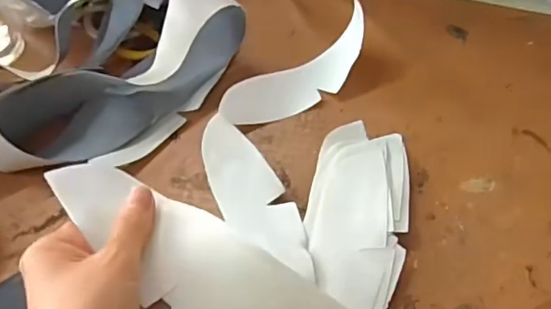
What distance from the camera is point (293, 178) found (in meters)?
0.496

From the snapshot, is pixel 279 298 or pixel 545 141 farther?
pixel 545 141

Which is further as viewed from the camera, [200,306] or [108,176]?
[108,176]

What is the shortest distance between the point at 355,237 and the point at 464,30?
292mm

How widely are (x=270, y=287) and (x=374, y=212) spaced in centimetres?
16.4

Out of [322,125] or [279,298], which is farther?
[322,125]

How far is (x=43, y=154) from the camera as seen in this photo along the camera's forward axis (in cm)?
52.4

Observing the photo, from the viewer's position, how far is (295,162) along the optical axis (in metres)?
0.508

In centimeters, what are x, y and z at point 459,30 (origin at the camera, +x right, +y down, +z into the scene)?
(20.1, -13.3, 58.9)

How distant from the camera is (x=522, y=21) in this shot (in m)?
0.585

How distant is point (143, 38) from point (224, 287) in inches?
15.23

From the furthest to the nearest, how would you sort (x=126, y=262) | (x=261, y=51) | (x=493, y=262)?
(x=261, y=51), (x=493, y=262), (x=126, y=262)

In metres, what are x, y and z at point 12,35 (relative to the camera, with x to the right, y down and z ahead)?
(-0.286, -0.128, 0.616)

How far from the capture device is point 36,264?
0.288 meters

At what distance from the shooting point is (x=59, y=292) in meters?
0.274

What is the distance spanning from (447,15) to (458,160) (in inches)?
7.90

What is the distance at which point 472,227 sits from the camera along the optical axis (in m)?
0.447

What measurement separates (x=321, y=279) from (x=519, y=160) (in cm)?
21.7

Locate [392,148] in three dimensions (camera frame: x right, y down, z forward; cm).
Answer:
(10.8, -0.5, 49.5)

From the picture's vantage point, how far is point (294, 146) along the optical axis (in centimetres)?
51.8

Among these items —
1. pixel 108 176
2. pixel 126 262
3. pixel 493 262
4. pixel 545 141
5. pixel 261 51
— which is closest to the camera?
pixel 126 262

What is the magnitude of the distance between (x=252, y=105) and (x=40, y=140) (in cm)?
20.2

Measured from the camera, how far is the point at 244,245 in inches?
12.46
